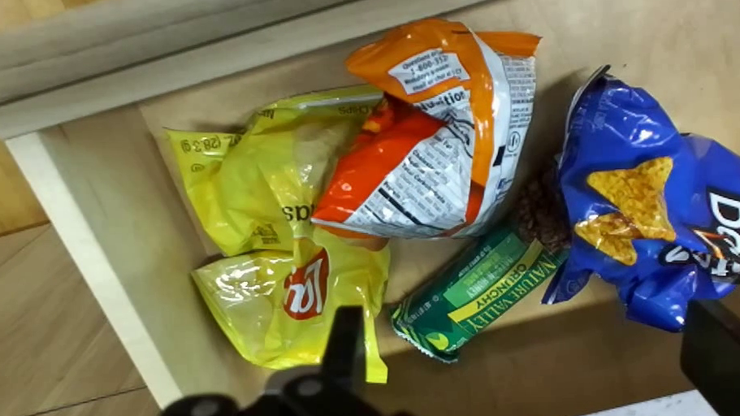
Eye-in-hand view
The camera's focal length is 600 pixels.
1. Find the distance between the yellow bag at (275, 288) and the camera.
305 mm
2. Using depth, how far is the orange bag at (424, 175) from the yellow bag at (275, 288)?
108 mm
3. How far from the camera would you say the orange bag at (424, 175) is?
244 mm
4. Looking at the orange bag at (424, 175), how wide is it?
66 mm
